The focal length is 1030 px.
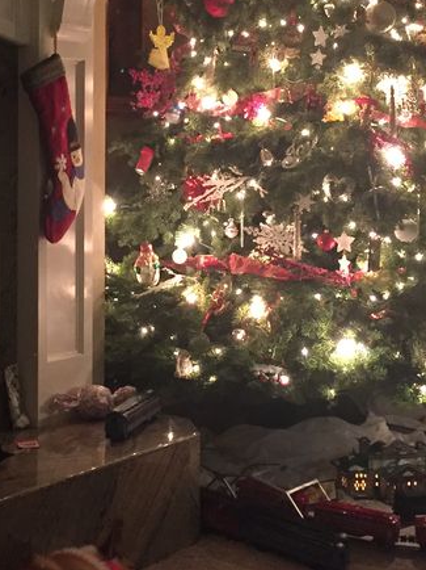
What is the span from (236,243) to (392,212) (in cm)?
62

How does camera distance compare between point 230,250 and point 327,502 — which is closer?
point 327,502

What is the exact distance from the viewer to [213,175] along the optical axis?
3720 millimetres

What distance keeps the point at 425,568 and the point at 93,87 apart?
187 centimetres

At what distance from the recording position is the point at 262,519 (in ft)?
10.3

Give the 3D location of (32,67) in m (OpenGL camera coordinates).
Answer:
(-0.57, 0.68, -3.17)

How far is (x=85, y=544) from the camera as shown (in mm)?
2868

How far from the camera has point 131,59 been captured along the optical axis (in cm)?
426

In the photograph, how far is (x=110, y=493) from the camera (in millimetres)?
2942

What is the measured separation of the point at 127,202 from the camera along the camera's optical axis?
3.95 m

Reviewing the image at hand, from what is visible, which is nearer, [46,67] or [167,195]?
[46,67]

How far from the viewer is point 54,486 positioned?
9.07 feet

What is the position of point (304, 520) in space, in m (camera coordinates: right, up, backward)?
(0.26, -0.67, -3.10)

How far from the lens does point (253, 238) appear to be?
3.81m

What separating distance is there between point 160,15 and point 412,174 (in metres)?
1.22

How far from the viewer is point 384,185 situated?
3527 millimetres

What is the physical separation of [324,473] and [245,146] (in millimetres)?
1129

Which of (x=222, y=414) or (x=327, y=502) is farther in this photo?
(x=222, y=414)

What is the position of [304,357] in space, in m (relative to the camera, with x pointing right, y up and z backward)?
(0.31, -0.25, -3.65)

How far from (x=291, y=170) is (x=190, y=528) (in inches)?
47.9

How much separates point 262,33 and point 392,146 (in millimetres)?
607
